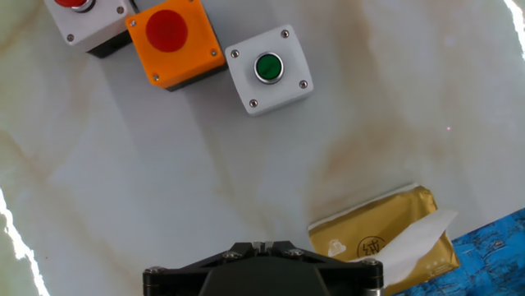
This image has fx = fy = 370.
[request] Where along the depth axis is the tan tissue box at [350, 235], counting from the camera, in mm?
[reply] 399 millimetres
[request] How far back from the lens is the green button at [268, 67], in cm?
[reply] 36 centimetres
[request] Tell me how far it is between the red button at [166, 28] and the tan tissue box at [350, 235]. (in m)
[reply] 0.28 metres
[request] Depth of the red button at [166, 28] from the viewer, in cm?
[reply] 36 centimetres
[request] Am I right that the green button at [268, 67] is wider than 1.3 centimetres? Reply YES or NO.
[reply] YES
